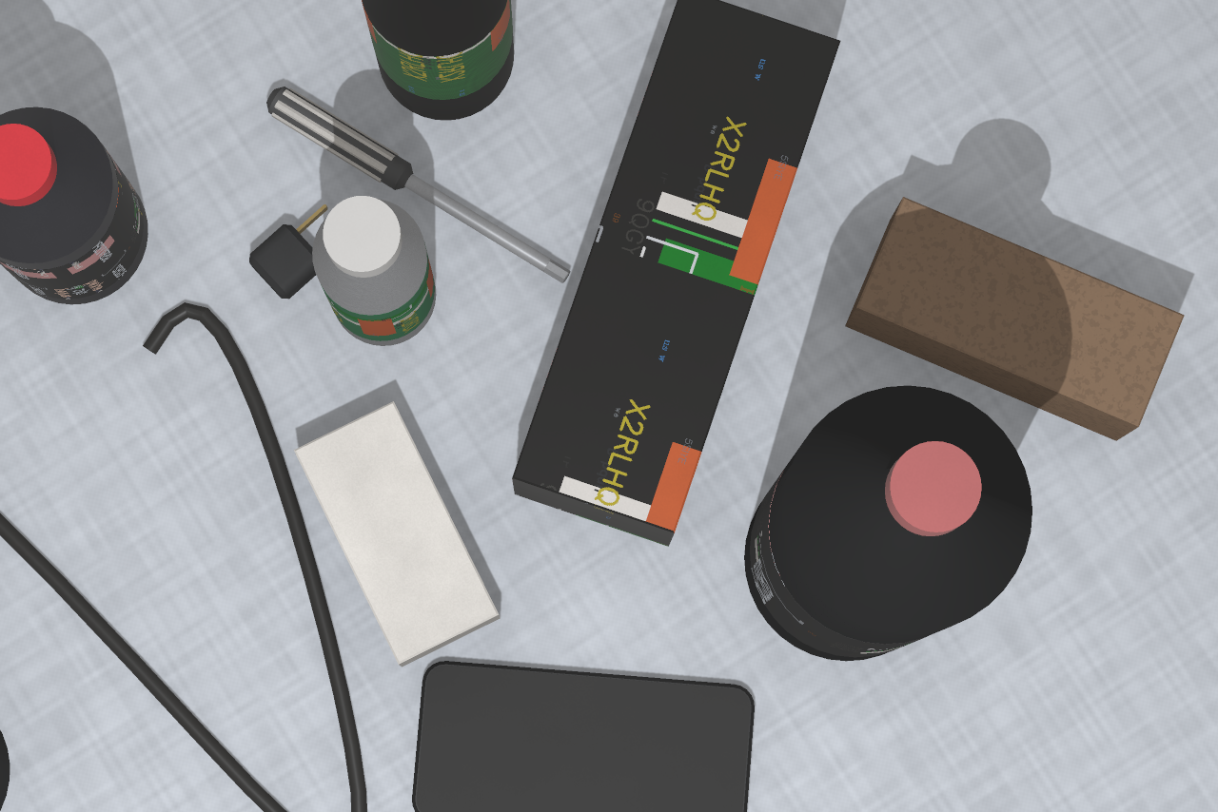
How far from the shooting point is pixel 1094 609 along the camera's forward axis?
4.203 ft

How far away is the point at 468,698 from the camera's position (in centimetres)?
126.4

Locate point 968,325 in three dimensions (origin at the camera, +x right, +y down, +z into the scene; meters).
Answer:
(0.150, -0.034, 1.242)

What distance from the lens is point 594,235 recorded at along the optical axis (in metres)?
1.299

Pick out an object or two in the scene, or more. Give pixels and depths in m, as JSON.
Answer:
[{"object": "charger", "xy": [286, 258], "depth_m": 1.277}, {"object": "screwdriver", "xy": [390, 169], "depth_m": 1.287}]

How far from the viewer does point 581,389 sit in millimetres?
1219

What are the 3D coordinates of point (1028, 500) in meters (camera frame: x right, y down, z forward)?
(0.148, 0.033, 1.049)

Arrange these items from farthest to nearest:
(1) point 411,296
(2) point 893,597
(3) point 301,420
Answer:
(3) point 301,420, (1) point 411,296, (2) point 893,597

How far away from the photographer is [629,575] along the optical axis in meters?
1.280

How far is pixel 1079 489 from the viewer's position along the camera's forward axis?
1.288 metres

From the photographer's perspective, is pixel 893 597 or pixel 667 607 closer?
pixel 893 597

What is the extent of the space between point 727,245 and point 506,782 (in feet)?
0.805

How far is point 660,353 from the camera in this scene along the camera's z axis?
4.008 feet

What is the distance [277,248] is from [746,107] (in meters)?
0.211

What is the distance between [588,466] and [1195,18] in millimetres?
346

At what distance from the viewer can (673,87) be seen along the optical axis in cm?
123.6

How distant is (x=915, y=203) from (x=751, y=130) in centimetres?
7.7

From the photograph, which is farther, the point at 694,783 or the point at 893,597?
the point at 694,783
